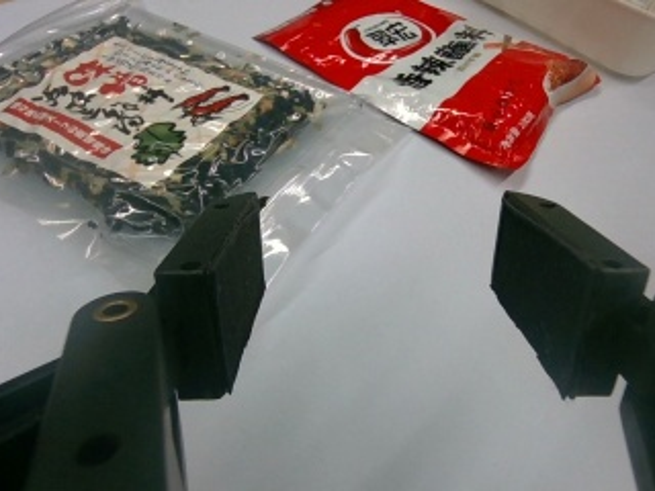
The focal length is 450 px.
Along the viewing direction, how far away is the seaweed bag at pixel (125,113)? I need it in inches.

10.0 inches

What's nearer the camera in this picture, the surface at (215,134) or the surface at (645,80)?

The surface at (215,134)

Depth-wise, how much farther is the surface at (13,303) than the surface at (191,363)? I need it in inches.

4.5 inches

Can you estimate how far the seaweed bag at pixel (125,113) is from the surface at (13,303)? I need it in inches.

4.6 inches

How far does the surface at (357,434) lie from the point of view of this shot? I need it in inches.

6.7 inches

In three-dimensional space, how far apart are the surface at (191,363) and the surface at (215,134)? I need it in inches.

7.5 inches

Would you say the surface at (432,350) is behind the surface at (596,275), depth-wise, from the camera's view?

Yep

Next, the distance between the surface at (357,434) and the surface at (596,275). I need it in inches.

4.8 inches

